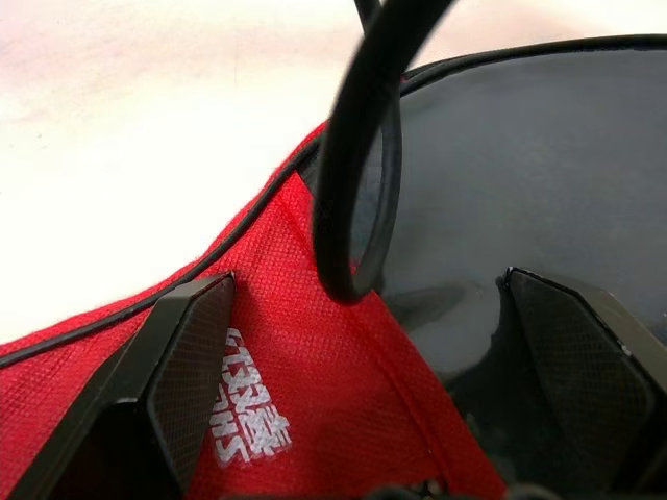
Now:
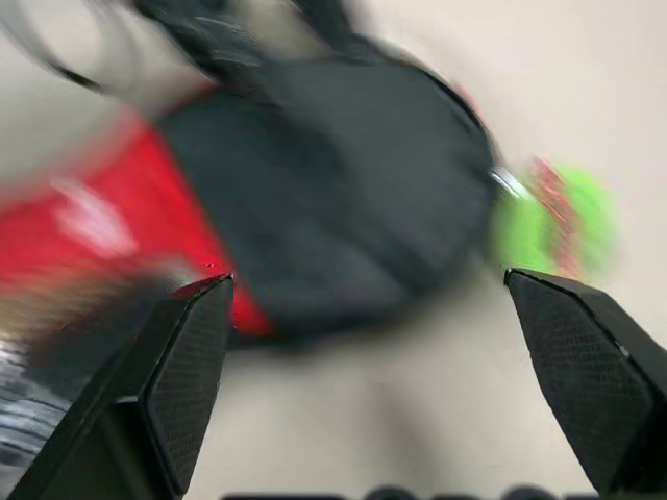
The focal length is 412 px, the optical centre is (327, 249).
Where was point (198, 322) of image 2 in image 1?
on the gripper
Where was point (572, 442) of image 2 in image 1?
on the gripper
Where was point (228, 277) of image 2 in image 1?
on the gripper
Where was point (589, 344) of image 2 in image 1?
on the gripper
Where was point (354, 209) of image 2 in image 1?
out of view
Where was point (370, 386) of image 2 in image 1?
out of view
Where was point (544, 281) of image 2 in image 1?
on the gripper
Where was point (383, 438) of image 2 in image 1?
out of view
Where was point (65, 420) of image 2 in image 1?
on the gripper
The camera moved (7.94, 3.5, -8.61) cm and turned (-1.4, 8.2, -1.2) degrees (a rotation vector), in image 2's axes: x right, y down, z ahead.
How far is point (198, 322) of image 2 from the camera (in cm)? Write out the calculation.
Match in image 1: it moves with the camera, so can't triangulate
Estimated depth ≈ 7.9 cm
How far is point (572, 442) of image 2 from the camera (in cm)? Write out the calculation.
Match in image 1: it moves with the camera, so can't triangulate
Estimated depth ≈ 7.5 cm
